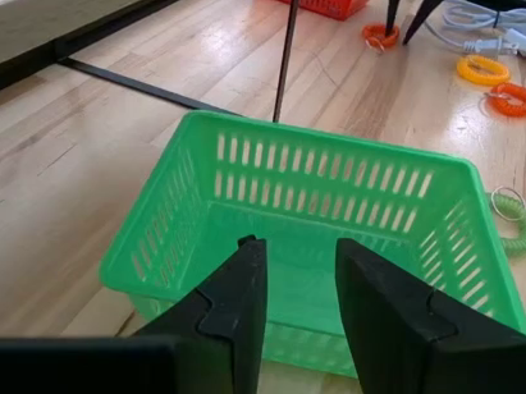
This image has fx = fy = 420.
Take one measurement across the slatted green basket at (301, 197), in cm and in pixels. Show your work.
True span: about 11.4 cm
Edge pixels: (303, 367), (345, 136)
Apparent span = sqrt((345 - 303)^2 + (367 - 136)^2) = 235 px
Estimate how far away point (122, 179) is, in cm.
26.6
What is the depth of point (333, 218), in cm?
24.7
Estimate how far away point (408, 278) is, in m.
0.080
